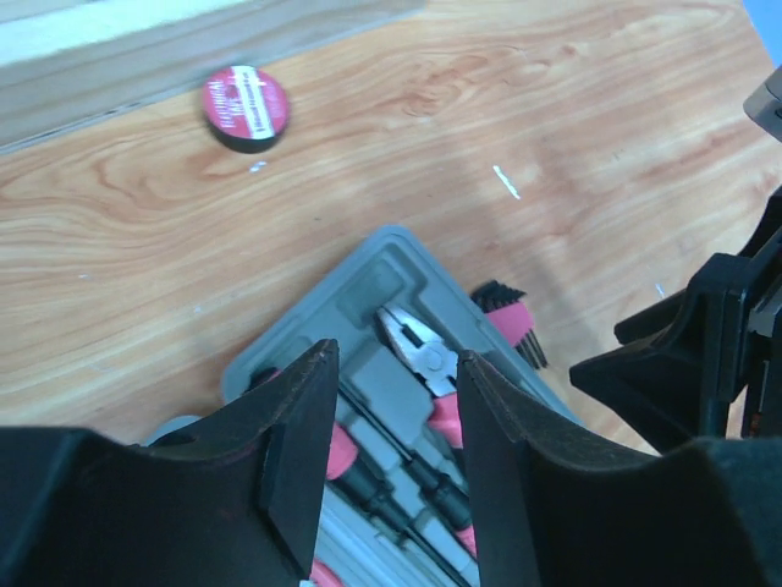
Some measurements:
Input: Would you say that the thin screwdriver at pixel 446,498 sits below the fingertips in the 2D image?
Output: Yes.
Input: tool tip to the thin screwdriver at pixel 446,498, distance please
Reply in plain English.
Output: Straight-line range from the fingertips to the thin screwdriver at pixel 446,498: 0.115 m.
